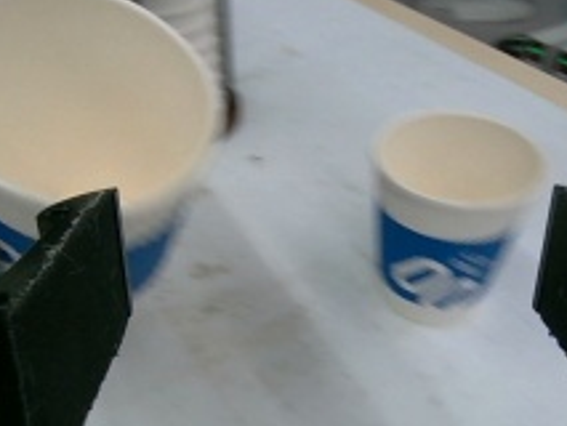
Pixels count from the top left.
depth of the standing cup at pixel (453, 211)
(in cm) Round it. Just the number.
25
What is the direct line distance between pixel (198, 147) and the held cup at pixel (78, 123) (cm)? Round it. Just the number.
4
Is the held cup at pixel (78, 123) more distant from the camera than 40 centimeters? True or false?
False.
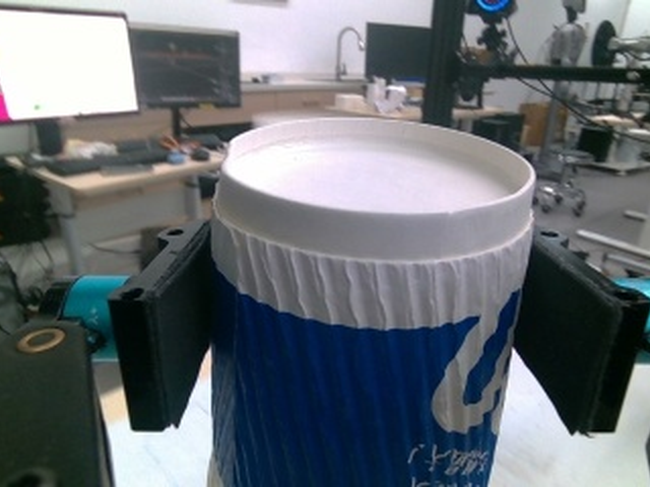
depth of the monitor at pixel (23, 61)
(in cm) Round it. Just the number.
141
What is the direct line distance between the monitor at pixel (23, 61) and pixel (453, 412) (cm)? Round it. Just the number.
178
Is the held cup at pixel (364, 335) more distant from the camera than 3 centimeters? True or false?
True.
